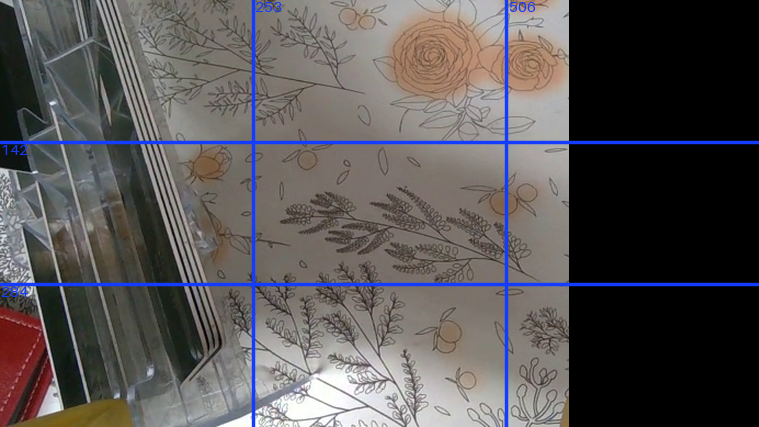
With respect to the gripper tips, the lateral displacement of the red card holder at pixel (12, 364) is 144 millimetres to the left.
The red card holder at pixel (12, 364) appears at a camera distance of 183 millimetres.
